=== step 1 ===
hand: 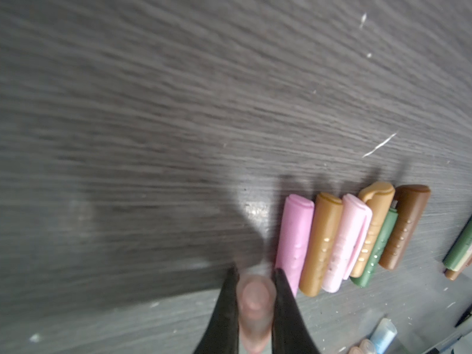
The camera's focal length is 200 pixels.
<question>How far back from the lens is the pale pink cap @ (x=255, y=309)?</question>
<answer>0.075 m</answer>
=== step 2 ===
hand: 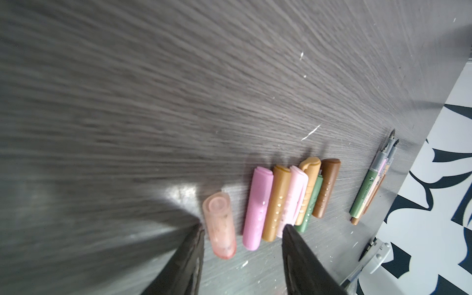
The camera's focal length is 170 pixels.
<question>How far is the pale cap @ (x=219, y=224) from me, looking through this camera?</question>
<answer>0.090 m</answer>
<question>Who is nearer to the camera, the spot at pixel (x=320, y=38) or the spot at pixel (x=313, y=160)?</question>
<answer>The spot at pixel (x=320, y=38)</answer>
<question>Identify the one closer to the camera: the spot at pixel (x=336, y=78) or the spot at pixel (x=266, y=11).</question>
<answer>The spot at pixel (x=266, y=11)</answer>
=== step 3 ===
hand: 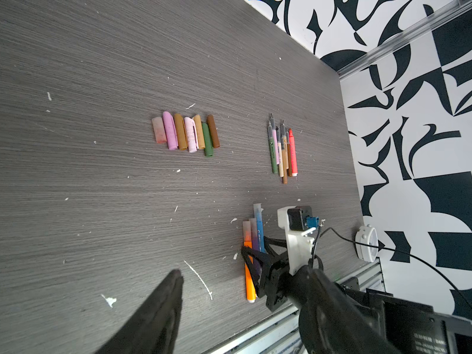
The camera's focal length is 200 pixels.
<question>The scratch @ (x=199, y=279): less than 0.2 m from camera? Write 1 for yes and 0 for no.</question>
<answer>0</answer>
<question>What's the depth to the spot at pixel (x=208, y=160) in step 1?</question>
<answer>0.070 m</answer>
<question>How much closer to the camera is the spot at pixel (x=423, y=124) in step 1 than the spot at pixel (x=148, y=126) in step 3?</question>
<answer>0.213 m</answer>
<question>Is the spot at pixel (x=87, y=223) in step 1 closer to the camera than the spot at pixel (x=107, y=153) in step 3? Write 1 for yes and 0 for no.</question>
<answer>1</answer>
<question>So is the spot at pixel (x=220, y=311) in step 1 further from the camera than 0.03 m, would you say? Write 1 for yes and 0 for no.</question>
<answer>1</answer>
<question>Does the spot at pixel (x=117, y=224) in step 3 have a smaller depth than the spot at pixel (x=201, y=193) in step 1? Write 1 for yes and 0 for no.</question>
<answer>0</answer>
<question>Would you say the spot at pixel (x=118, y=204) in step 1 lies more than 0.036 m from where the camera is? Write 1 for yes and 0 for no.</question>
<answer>1</answer>
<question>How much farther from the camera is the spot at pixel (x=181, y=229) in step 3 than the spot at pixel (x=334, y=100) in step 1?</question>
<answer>0.245 m</answer>
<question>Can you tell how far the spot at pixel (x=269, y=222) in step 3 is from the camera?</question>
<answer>0.439 m</answer>
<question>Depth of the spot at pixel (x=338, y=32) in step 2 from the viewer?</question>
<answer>0.111 m</answer>
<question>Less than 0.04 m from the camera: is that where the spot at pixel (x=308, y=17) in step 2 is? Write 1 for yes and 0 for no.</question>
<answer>0</answer>
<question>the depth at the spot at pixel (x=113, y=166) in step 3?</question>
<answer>0.280 m</answer>
